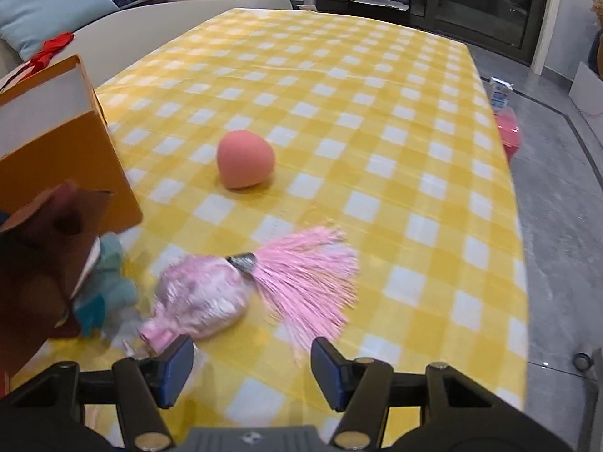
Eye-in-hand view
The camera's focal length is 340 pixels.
the pink ball at (x=245, y=160) width ... 5 cm
the yellow checked tablecloth at (x=395, y=139) distance to camera ... 34 cm
the pink tassel at (x=304, y=275)-the pink pouch at (x=204, y=295) closer to camera ... the pink pouch
Euclidean distance the orange box at (x=45, y=139) to the yellow checked tablecloth at (x=395, y=139) ... 34 cm
nearer to lens (the orange box at (x=45, y=139) / the pink ball at (x=245, y=160)) ... the orange box
